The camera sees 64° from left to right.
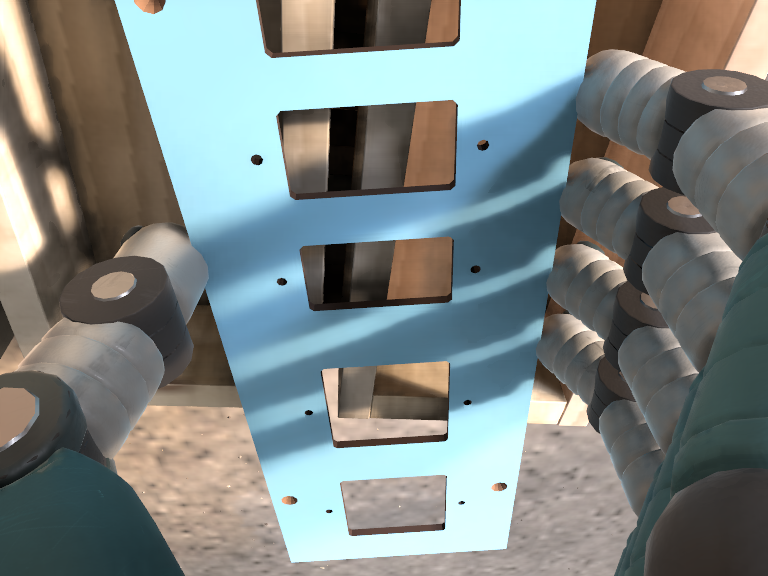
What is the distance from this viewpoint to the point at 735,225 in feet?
0.276

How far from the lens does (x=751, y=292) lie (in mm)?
67

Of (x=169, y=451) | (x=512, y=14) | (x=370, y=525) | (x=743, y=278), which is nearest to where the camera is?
(x=743, y=278)

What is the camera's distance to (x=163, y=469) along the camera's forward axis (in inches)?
19.61

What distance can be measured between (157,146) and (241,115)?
6.4 cm

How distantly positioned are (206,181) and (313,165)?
0.024 meters

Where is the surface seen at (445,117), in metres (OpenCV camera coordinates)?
(0.017, -0.047, 0.168)

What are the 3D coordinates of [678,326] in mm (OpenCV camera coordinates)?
(49, 6, 102)

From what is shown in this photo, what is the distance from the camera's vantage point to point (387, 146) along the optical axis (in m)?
0.134

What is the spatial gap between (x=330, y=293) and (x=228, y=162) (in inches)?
4.69

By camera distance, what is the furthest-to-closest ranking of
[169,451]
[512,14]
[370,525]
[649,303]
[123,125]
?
1. [370,525]
2. [169,451]
3. [123,125]
4. [649,303]
5. [512,14]

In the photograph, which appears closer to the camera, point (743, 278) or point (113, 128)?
point (743, 278)

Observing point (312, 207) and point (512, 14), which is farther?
point (312, 207)

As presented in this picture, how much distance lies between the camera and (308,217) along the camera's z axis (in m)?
0.133

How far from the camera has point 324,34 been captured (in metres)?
0.118

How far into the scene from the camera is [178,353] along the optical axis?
12.7cm

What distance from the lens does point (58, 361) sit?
10.4 centimetres

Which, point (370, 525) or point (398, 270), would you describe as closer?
point (398, 270)

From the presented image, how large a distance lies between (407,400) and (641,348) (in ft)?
0.275

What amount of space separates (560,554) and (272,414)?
1.795 feet

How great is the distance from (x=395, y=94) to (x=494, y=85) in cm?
1.9

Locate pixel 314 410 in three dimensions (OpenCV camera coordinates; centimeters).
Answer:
(-2.0, 3.5, 17.5)

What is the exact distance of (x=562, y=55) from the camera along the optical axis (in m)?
0.112
